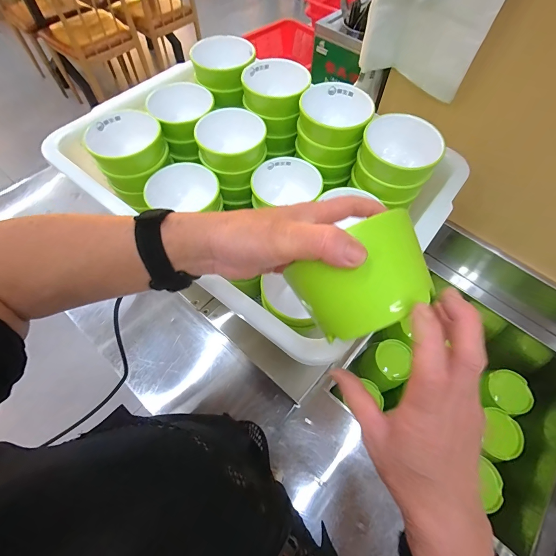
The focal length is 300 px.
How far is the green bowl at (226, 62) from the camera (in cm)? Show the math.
Edges: (189, 57), (255, 57)
True size ≈ 11.3 cm
Size in the image = 255 - 189 = 66 px
Distance = focal length * true size / size in the image = 300 * 11.3 / 66 = 51.4 cm
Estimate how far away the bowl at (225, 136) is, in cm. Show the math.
Edges: (194, 136), (266, 136)
True size ≈ 11.4 cm
Size in the image = 266 - 194 = 72 px
Distance = focal length * true size / size in the image = 300 * 11.4 / 72 = 47.5 cm
